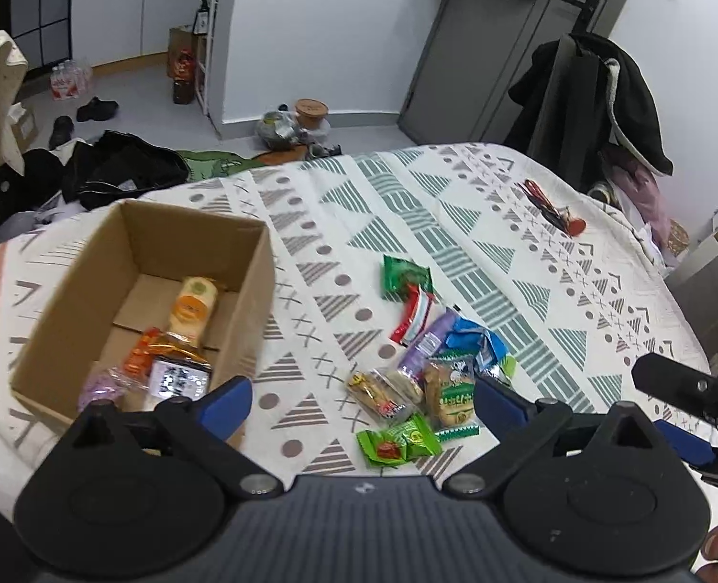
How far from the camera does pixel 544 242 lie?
1.723 ft

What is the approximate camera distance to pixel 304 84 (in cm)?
126.5

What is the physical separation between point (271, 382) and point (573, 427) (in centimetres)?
25.5

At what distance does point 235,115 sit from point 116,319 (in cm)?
121.4

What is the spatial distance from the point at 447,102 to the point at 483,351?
1.434 m

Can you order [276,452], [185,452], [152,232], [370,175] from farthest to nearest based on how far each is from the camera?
[370,175], [152,232], [276,452], [185,452]

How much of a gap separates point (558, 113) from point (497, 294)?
0.583m

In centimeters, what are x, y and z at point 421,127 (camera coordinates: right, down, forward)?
(29.9, -79.5, 157.6)

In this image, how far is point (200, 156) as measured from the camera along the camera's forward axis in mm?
1160

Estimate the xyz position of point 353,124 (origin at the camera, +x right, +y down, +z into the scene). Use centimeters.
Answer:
(-2.8, -78.2, 153.8)

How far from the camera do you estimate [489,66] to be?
114.7 cm

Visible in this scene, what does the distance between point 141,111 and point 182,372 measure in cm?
165.2

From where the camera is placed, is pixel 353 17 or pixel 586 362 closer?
pixel 586 362

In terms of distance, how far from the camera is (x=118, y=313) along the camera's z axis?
288 mm

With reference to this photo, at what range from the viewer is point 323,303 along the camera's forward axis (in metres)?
0.355

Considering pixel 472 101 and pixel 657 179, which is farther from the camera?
pixel 472 101

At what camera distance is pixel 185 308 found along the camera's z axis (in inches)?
10.95

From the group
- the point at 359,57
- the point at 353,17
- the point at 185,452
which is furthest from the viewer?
the point at 359,57

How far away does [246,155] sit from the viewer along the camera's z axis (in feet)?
4.032

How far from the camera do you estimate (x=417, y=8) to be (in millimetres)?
1157

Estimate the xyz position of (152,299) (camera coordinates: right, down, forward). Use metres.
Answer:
(-0.203, 0.008, 0.309)

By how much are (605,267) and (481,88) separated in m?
1.048

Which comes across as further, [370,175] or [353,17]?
[353,17]
